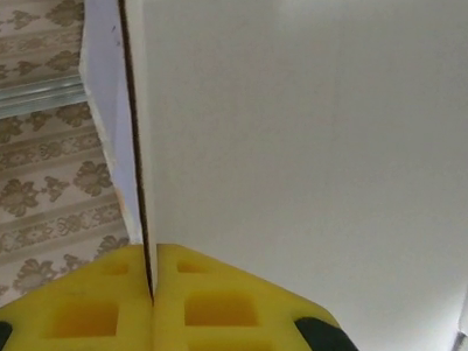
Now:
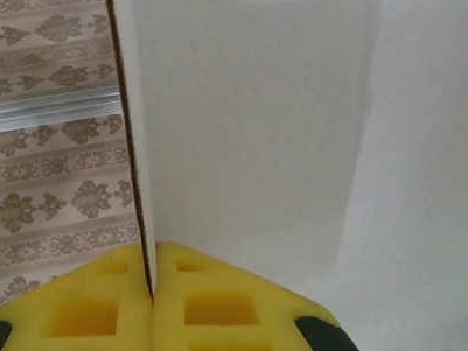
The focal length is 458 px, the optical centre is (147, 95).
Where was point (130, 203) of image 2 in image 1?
[57, 198]
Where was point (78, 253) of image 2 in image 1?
[8, 253]
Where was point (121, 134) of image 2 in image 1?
[45, 131]
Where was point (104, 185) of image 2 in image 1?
[30, 183]
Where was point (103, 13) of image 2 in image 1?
[22, 9]
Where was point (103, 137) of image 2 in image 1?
[26, 134]
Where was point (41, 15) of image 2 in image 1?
out of view
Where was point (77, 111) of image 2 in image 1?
out of view
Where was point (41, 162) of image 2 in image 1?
out of view
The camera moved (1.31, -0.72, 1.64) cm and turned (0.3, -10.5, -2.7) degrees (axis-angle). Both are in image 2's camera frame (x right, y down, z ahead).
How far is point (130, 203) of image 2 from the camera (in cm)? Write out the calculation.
Match in image 1: (57, 198)
Lens distortion: small
With the camera's turn undone = (57, 198) rotated by (-0.3, 10.5, 2.7) degrees = (137, 196)
Shift in x = 137 - 130 = 7 px, too small to triangulate
Estimated depth: about 81.2 cm
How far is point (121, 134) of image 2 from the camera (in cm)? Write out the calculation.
Match in image 1: (45, 131)
Lens distortion: small
With the camera's turn undone = (45, 131) rotated by (-0.3, 10.5, 2.7) degrees = (129, 130)
Shift in x = 129 - 121 = 8 px, too small to triangulate
Estimated depth: about 87.1 cm
